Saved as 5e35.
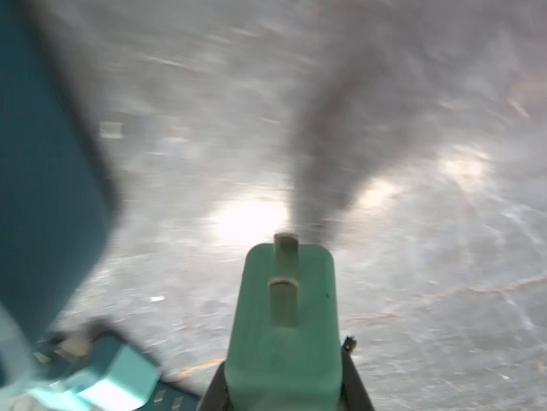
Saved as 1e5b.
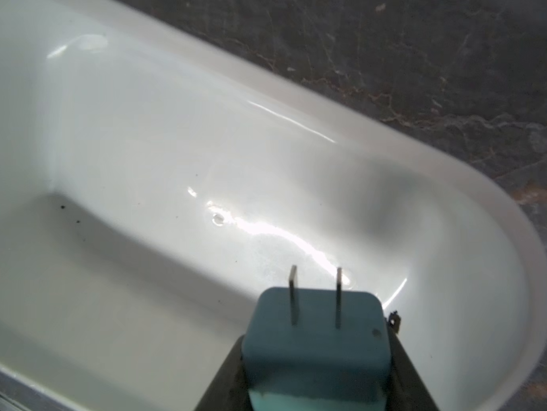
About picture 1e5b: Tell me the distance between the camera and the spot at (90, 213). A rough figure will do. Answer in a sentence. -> Measured from the camera, the spot at (90, 213) is 19 cm away.
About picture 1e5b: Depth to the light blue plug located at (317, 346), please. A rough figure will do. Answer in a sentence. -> Along the camera's viewing axis, the light blue plug located at (317, 346) is 7 cm out.
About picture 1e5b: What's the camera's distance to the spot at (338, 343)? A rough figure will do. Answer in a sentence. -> The z-distance from the camera to the spot at (338, 343) is 7 cm.
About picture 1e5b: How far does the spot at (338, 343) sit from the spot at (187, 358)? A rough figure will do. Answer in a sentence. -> The Euclidean distance from the spot at (187, 358) to the spot at (338, 343) measures 13 cm.
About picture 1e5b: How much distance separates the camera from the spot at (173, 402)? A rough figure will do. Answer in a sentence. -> The depth of the spot at (173, 402) is 15 cm.
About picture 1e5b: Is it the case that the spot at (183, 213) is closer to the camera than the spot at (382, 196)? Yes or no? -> No
